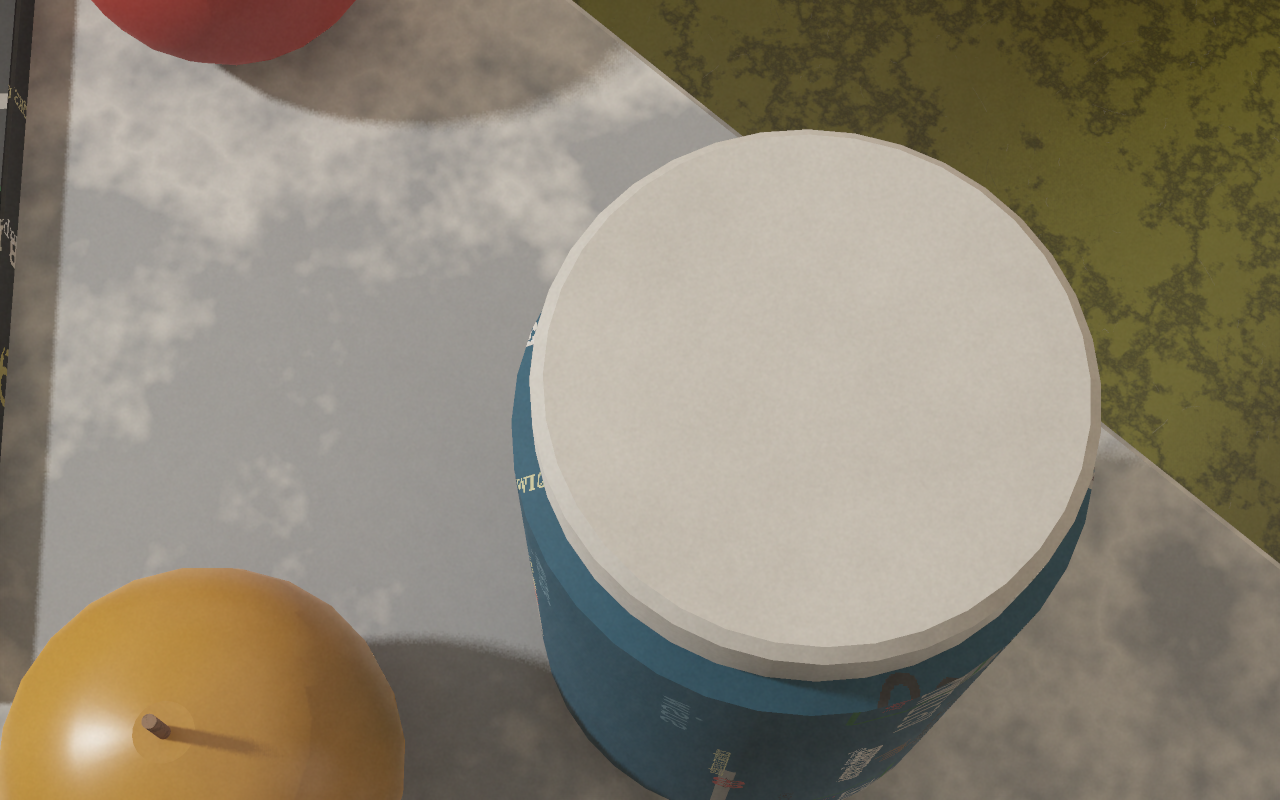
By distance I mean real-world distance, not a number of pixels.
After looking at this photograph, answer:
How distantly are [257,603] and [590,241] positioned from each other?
0.107 meters

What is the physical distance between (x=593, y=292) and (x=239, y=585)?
0.357 ft

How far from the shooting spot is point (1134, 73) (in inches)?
56.25

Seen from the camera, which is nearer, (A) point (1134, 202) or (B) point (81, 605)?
(B) point (81, 605)

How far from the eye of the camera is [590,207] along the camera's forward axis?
418 mm

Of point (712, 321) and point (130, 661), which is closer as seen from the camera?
point (712, 321)

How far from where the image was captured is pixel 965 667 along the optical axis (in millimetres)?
259

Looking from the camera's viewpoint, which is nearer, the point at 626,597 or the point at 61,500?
the point at 626,597

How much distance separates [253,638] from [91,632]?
0.097 feet

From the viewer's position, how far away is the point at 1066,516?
0.248m

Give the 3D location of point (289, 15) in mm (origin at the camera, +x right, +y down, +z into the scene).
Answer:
(-77, -85, 393)

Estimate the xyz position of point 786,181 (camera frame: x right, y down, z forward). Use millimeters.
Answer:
(22, -32, 265)

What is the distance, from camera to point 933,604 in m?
0.243

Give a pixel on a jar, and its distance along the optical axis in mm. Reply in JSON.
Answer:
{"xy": [796, 460], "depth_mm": 250}

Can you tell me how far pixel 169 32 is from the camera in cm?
39.1

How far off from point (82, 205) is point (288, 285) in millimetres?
53

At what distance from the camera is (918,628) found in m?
0.241

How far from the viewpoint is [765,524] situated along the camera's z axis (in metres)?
0.246
